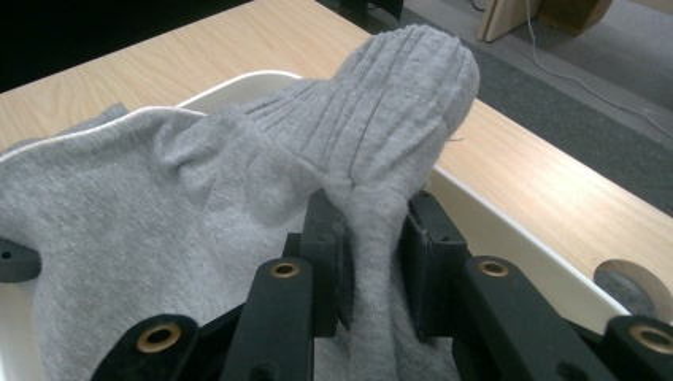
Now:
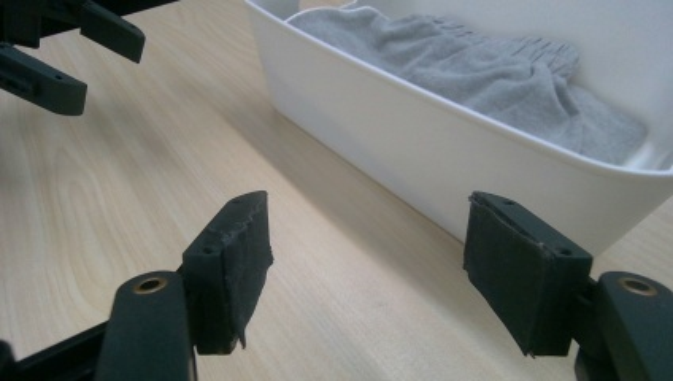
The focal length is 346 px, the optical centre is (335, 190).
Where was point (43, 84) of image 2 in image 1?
out of view
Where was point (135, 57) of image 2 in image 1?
out of view
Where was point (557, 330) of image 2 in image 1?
on the gripper
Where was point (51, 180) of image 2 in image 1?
out of view
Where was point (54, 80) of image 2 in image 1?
out of view
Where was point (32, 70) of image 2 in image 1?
out of view
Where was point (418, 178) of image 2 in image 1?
out of view
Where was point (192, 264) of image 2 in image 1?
on the gripper
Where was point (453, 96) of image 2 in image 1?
hidden
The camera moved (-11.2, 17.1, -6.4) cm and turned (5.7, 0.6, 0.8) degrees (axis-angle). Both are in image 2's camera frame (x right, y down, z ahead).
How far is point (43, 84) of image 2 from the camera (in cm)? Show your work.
In image 1: out of view, so can't triangulate
Estimated depth ≈ 18.0 cm
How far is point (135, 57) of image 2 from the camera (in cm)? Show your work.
In image 1: out of view, so can't triangulate
Estimated depth ≈ 24.9 cm
